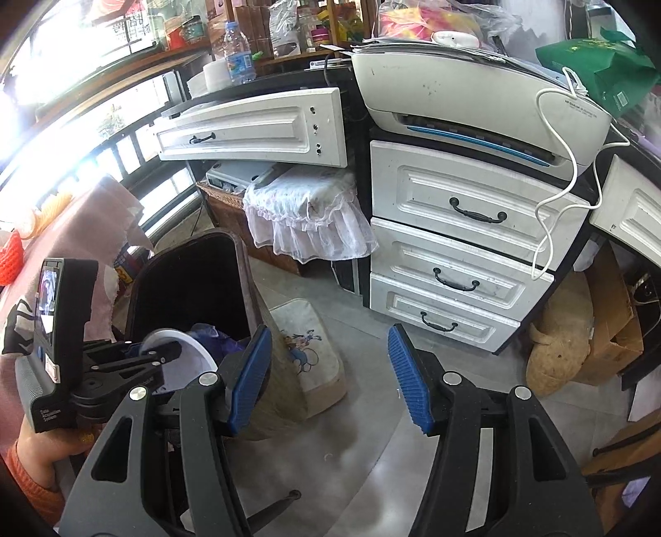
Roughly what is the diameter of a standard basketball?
A standard basketball is about 24 centimetres across.
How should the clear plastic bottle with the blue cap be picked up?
Gently around its middle, keeping it upright.
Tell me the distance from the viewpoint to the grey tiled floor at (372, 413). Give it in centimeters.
63.3 centimeters
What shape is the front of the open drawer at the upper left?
The drawer front is rectangular.
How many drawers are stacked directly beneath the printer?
There are three drawers beneath the printer.
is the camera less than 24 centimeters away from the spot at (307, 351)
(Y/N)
N
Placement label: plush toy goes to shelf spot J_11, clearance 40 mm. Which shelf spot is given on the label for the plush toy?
The label gives shelf spot J_11.
